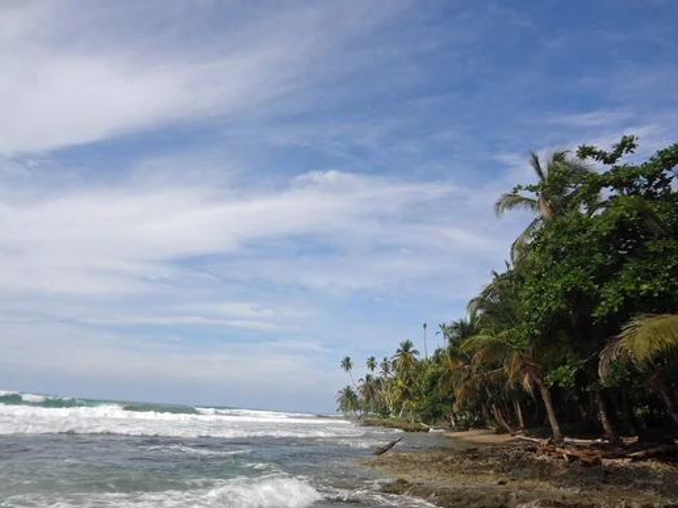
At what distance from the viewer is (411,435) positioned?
40.2m

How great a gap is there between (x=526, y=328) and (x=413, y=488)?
6.21 m

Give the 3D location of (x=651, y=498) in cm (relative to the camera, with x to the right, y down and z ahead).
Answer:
(598, 469, 999)

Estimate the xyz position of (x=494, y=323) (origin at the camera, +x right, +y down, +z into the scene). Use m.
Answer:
(8.19, 3.68, 27.58)

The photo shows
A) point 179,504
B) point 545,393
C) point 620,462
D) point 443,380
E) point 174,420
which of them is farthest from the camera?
point 174,420

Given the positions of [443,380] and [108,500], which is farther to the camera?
[443,380]

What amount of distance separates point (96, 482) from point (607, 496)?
10.9m

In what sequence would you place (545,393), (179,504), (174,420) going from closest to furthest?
(179,504) < (545,393) < (174,420)

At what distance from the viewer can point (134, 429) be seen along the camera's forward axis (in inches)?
1220

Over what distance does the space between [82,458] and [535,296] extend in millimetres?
14327

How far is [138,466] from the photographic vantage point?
14.9 meters

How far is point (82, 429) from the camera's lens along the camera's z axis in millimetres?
27896

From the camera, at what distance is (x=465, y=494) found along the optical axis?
10.4 meters

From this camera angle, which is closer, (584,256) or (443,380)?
(584,256)

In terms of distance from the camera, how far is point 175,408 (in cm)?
7702

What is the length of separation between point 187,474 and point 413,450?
13274 mm

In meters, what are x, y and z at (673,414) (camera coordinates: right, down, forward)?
(9.20, 4.42, 14.38)

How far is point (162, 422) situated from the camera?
144 feet

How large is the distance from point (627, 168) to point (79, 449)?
20.1 metres

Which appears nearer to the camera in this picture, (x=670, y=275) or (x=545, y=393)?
(x=670, y=275)

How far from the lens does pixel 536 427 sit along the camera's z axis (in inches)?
1231

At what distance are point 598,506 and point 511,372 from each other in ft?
37.0

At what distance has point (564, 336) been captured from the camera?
15566 millimetres
